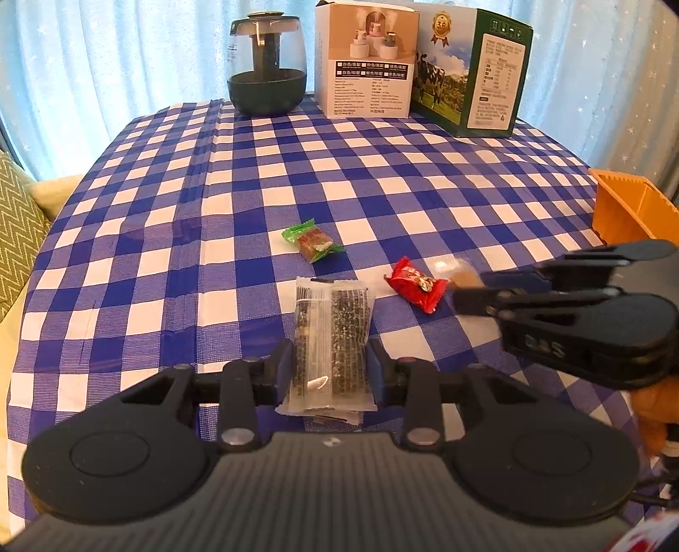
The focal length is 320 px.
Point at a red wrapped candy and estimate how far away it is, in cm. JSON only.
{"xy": [416, 283], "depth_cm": 20.1}
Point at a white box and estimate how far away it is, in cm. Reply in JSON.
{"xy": [367, 60], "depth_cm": 38.5}
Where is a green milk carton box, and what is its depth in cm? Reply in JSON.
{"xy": [471, 72], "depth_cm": 34.5}
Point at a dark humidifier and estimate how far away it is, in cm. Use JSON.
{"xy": [267, 64], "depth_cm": 40.6}
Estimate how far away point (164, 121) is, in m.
0.45
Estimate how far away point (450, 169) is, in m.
0.34
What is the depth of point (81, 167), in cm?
79.4
